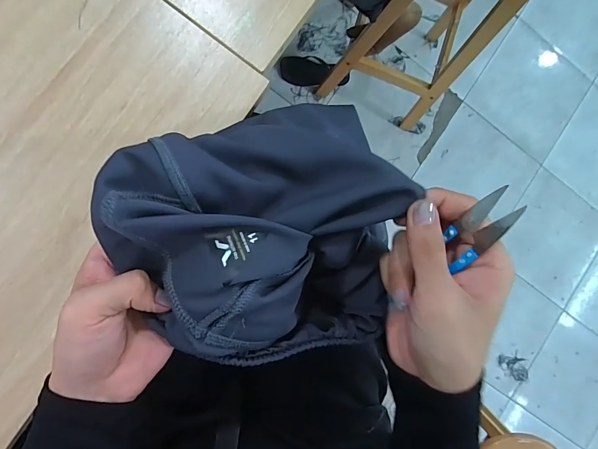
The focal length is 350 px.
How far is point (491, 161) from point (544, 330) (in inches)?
27.51

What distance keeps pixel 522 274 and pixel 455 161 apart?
54.3 centimetres

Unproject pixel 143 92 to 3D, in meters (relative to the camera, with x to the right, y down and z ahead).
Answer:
(-0.170, -0.144, 0.387)

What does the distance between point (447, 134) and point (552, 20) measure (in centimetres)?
68.6

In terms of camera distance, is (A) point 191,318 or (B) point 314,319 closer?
(A) point 191,318

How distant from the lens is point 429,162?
1321mm

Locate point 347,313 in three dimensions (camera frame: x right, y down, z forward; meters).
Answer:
(0.042, 0.078, 0.310)

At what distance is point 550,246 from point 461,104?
26.61 inches

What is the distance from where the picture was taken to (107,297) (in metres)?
0.225

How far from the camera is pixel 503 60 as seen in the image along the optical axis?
1.369m

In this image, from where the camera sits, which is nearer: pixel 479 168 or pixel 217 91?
pixel 217 91

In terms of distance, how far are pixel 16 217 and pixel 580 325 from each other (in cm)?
182.5

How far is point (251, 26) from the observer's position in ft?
1.327

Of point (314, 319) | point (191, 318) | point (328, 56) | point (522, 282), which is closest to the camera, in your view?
point (191, 318)

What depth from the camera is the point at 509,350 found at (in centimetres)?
138.8

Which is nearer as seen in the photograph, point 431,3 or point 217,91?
point 217,91

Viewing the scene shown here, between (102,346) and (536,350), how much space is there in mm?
1633

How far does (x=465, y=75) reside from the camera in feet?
4.444

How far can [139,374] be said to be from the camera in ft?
0.854

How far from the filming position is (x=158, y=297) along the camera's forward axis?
24.3cm

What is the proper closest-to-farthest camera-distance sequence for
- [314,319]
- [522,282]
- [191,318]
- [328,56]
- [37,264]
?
[191,318] → [314,319] → [37,264] → [328,56] → [522,282]

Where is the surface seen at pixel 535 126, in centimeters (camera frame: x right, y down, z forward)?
(92.7, -38.3, 138.8)

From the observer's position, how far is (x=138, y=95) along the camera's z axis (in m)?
0.386
